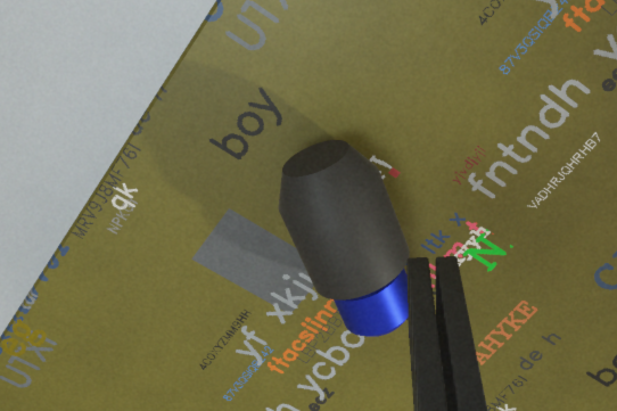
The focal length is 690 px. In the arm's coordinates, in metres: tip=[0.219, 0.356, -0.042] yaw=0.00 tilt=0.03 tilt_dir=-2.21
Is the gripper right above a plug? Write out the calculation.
Plug: at (347, 235)
Where the gripper would land: (420, 165)
Offset right in the image: about -0.014 m
Offset up in the image: about -0.004 m
Image right, in the arm's axes = (cos(yaw), sin(yaw)) = (cos(0.00), sin(0.00)) = (1.000, 0.000)
Image up, in the arm's axes = (-sin(yaw), cos(yaw)) = (0.000, 1.000)
Move = offset right * image right + offset up * image up = -0.014 * (1.000, 0.000) + (-0.004) * (0.000, 1.000) = (-0.014, -0.004) m
Goal = tip + move = (0.219, 0.356) + (-0.014, -0.004) = (0.205, 0.352) m
Length of the move = sqrt((-0.014)^2 + (-0.004)^2) = 0.015 m
Lined up (within 0.02 m)? 0.015 < 0.02, so yes
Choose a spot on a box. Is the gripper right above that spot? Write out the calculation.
Box: at (504, 138)
Where the gripper would land: (420, 165)
Offset right in the image: about 0.018 m
Offset up in the image: about 0.005 m
Image right, in the arm's axes = (cos(yaw), sin(yaw)) = (cos(0.00), sin(0.00)) = (1.000, 0.000)
Image up, in the arm's axes = (-sin(yaw), cos(yaw)) = (0.000, 1.000)
Move = offset right * image right + offset up * image up = 0.018 * (1.000, 0.000) + 0.005 * (0.000, 1.000) = (0.018, 0.005) m
Goal = tip + move = (0.219, 0.356) + (0.018, 0.005) = (0.237, 0.361) m
Length of the move = sqrt(0.018^2 + 0.005^2) = 0.019 m
Lined up (within 0.02 m)? 0.019 < 0.02, so yes
